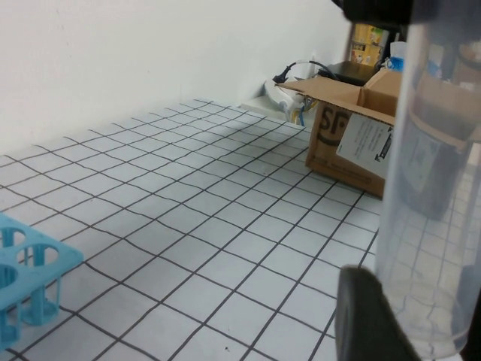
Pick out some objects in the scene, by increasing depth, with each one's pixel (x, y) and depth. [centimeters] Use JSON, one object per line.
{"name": "blue test tube rack", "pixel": [30, 259], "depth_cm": 32.4}
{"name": "brown cardboard box", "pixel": [352, 130], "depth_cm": 61.3}

